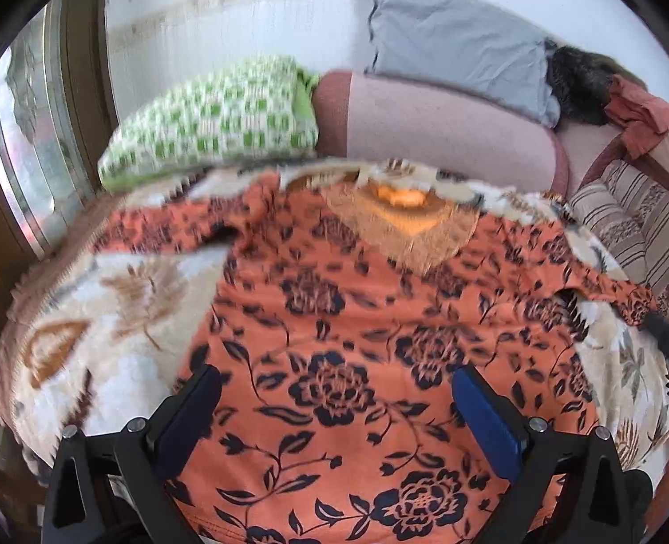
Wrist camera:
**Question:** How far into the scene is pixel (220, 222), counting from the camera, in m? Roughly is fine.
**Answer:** 0.31

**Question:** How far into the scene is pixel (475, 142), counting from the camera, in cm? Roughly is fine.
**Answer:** 58

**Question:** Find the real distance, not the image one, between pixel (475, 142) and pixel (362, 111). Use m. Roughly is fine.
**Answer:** 0.30

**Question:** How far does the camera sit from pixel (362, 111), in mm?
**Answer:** 575

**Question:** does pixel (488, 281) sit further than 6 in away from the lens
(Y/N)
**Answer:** Y

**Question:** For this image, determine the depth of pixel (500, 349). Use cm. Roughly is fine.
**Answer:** 26

